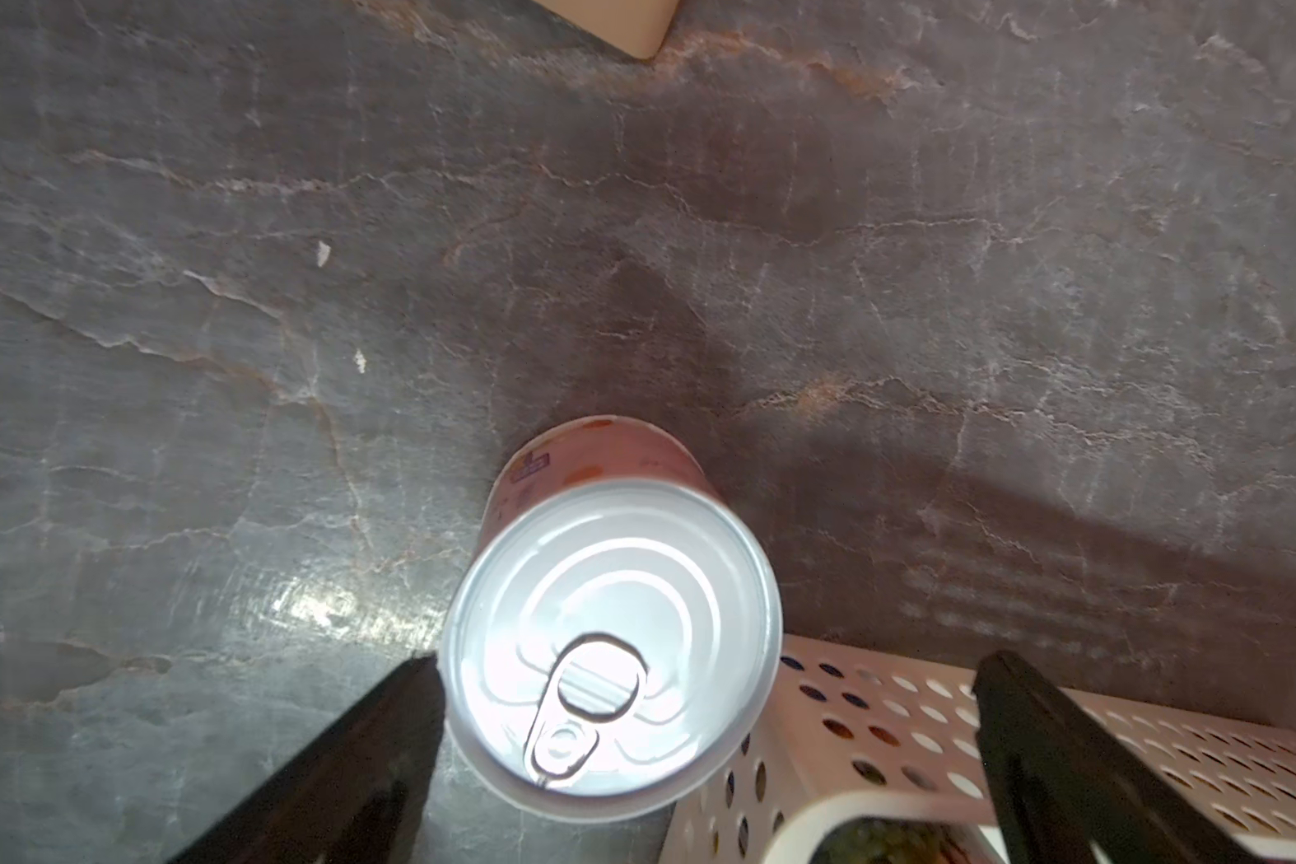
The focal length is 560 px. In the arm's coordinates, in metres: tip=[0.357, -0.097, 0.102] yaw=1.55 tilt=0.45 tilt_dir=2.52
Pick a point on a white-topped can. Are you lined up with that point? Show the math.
White-topped can: pixel (613, 623)
Going straight down, the gripper lands at: (673, 591)
Gap right in the image ≈ -0.014 m
Gap up in the image ≈ -0.005 m
Image right, in the arm's axes = (cos(yaw), sin(yaw)) = (cos(1.55), sin(1.55)) = (0.021, 1.000)
Image up, in the arm's axes = (-sin(yaw), cos(yaw)) = (-1.000, 0.021)
Move = gap right × image right + gap up × image up = -0.014 × (0.021, 1.000) + (-0.005) × (-1.000, 0.021) = (0.005, -0.014) m
Goal = tip + move = (0.357, -0.097) + (0.005, -0.014) = (0.362, -0.111) m
Length of the move = √(0.005² + (-0.014)²) = 0.015 m
Lined up (within 0.02 m)? 0.015 < 0.02, so yes
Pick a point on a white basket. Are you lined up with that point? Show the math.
White basket: pixel (1293, 801)
Going straight down, the gripper lands at: (673, 591)
Gap right in the image ≈ 0.215 m
Gap up in the image ≈ -0.100 m
Image right, in the arm's axes = (cos(yaw), sin(yaw)) = (cos(1.55), sin(1.55)) = (0.021, 1.000)
Image up, in the arm's axes = (-sin(yaw), cos(yaw)) = (-1.000, 0.021)
Move = gap right × image right + gap up × image up = 0.215 × (0.021, 1.000) + (-0.100) × (-1.000, 0.021) = (0.105, 0.213) m
Goal = tip + move = (0.357, -0.097) + (0.105, 0.213) = (0.462, 0.116) m
Length of the move = √(0.105² + 0.213²) = 0.237 m
Lined up (within 0.02 m)? 0.237 ≥ 0.02, so no
